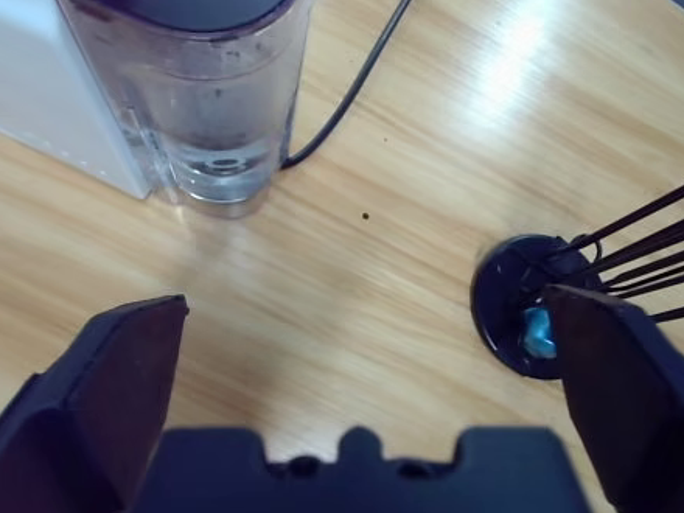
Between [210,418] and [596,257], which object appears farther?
[596,257]

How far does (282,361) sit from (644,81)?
40.9 cm

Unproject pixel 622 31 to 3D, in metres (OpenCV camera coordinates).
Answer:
(0.258, -0.205, 0.444)

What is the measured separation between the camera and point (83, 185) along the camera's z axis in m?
0.31

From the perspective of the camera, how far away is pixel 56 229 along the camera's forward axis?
300 mm

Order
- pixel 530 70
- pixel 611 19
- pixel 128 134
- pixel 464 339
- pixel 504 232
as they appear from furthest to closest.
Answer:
pixel 611 19
pixel 530 70
pixel 504 232
pixel 464 339
pixel 128 134

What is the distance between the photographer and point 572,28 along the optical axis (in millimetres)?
433

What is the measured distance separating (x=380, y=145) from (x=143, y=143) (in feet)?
0.57

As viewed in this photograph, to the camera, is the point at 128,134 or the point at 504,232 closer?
the point at 128,134

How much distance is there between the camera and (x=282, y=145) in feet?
0.98

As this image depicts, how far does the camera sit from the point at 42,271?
0.954 ft

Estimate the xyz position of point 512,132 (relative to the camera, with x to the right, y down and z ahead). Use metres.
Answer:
(0.139, -0.100, 0.389)

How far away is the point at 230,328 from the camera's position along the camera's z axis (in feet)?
0.99

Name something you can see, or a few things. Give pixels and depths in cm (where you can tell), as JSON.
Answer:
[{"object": "black cable", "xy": [370, 59]}, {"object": "black stand", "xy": [527, 300], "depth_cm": 32.8}]

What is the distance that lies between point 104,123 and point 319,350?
0.574 ft

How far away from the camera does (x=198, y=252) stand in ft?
1.03

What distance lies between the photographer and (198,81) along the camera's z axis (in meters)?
0.19

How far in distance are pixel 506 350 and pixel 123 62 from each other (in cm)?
27.6
